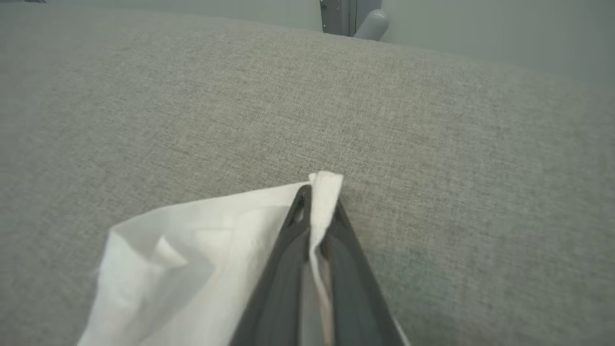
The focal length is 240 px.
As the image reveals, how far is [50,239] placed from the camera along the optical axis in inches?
3.96

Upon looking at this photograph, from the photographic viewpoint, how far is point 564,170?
0.093m

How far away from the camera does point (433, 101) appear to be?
11.8 centimetres

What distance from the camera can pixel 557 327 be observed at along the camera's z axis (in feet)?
0.228

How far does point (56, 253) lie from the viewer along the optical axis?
0.318 ft

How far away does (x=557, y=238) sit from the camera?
82 mm

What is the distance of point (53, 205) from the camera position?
0.108m

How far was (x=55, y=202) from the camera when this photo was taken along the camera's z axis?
0.358 ft
